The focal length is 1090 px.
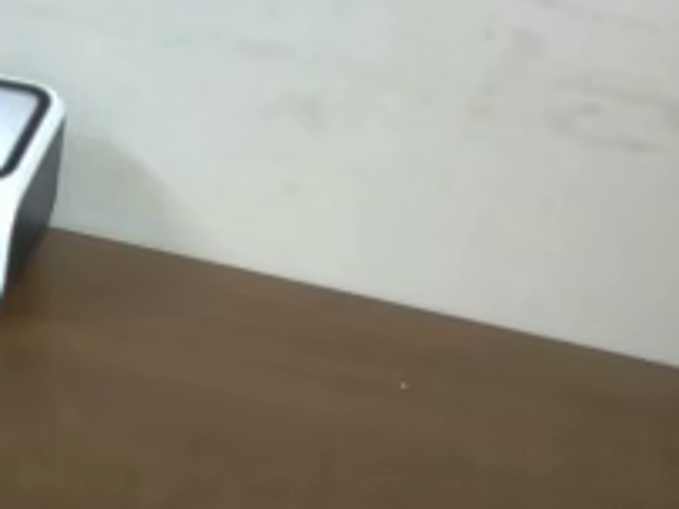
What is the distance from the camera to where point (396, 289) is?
0.635 metres

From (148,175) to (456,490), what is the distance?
0.878 feet

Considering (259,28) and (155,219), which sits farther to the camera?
(155,219)

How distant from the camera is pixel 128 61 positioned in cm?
60.2

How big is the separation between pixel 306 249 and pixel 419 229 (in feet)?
0.211

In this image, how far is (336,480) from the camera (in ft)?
1.487

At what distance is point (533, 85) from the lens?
23.06 inches

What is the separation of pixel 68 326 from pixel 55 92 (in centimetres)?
15.3

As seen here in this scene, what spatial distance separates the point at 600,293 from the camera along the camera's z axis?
62.2cm

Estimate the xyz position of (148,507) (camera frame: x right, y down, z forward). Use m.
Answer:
(-0.073, 0.097, 0.407)

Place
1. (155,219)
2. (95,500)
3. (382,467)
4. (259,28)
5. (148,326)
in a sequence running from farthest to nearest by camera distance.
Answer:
(155,219), (259,28), (148,326), (382,467), (95,500)

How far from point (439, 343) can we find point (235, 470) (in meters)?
0.188

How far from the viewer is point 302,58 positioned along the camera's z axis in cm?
59.2

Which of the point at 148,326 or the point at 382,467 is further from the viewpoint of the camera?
the point at 148,326

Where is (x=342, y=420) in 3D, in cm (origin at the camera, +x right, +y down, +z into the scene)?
(0.1, 7.6, 50.3)

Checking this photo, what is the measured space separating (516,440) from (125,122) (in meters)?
0.276

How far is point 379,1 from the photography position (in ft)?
1.895

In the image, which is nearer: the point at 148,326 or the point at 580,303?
the point at 148,326

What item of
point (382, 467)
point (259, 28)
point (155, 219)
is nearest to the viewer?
point (382, 467)

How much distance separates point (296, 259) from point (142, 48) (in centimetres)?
14.6

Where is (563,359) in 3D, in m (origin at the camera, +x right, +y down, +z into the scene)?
(0.118, 0.058, 0.610)

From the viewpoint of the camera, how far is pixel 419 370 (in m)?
0.567

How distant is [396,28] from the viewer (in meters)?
0.582
